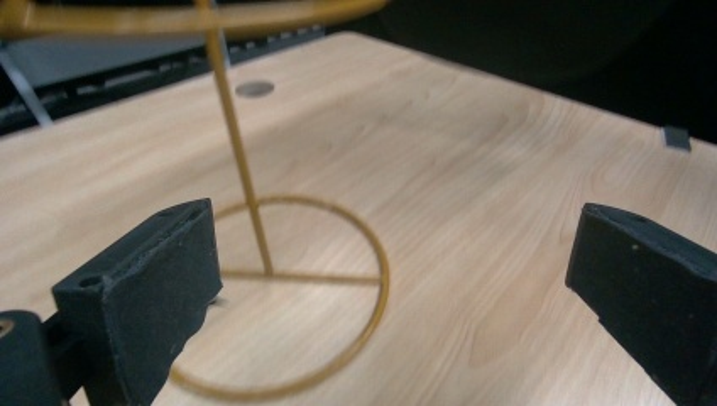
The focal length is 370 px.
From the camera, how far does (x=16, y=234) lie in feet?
0.907

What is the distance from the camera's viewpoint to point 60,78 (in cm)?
136.1

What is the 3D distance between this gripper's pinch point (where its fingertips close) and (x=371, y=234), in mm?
161

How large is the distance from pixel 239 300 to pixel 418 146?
22.6 centimetres

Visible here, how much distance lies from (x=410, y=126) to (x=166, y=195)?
0.249 meters

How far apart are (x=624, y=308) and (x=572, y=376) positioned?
15.1 centimetres

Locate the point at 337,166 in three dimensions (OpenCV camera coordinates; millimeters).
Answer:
(-20, -34, 342)

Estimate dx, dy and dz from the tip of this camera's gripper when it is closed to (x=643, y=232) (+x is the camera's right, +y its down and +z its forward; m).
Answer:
(0.049, -0.001, -0.039)

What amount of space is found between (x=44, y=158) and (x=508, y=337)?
434mm

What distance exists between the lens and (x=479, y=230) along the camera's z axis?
0.280 meters

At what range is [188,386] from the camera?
193 millimetres

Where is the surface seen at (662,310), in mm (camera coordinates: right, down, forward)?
(57, 20, 69)

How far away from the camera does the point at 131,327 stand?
58 millimetres

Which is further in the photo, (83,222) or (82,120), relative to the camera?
(82,120)

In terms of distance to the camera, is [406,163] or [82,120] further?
[82,120]

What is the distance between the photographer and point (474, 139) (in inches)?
14.90

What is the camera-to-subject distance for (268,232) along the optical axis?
0.278m

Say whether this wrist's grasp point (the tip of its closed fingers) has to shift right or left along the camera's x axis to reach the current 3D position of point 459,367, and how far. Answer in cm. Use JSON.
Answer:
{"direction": "right", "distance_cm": 4.5}

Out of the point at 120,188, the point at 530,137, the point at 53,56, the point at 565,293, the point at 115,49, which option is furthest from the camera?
the point at 115,49

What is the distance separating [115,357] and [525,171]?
0.344m

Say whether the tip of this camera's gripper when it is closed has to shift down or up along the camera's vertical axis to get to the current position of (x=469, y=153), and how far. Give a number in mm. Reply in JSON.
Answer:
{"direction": "up", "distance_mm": 57}

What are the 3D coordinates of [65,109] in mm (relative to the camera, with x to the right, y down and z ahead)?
(-1343, -431, 1664)

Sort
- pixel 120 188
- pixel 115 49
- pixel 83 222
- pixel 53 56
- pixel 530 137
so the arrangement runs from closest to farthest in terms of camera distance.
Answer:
pixel 83 222
pixel 120 188
pixel 530 137
pixel 53 56
pixel 115 49

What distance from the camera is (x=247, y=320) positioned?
0.730 feet

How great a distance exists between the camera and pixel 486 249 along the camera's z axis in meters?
0.266

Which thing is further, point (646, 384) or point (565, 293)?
point (565, 293)

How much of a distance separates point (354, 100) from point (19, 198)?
1.098 feet
